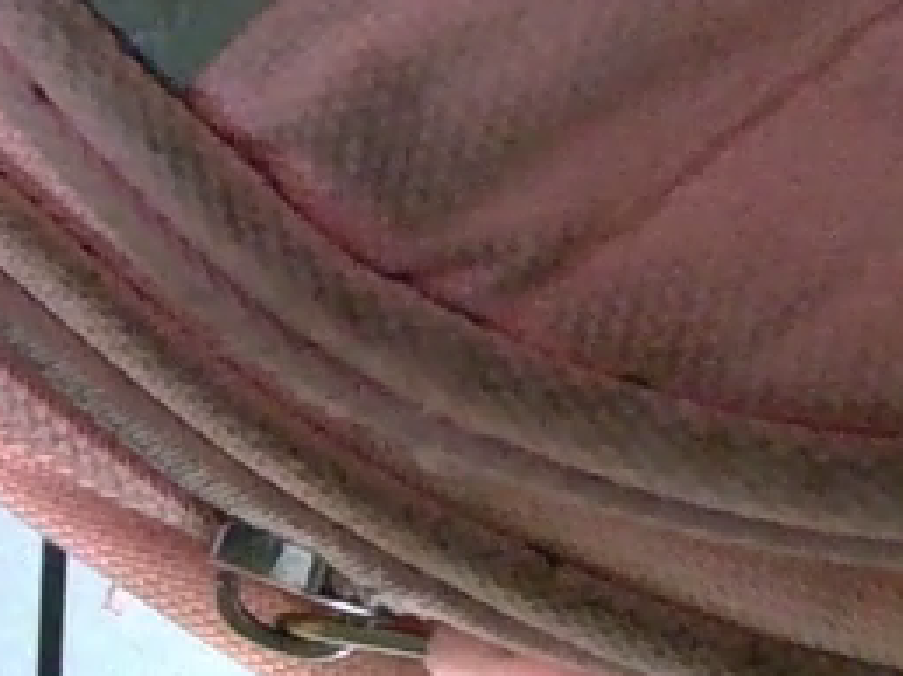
the zip slider long side - 1.4 cm.
the zip slider camera range - 9.5 cm.
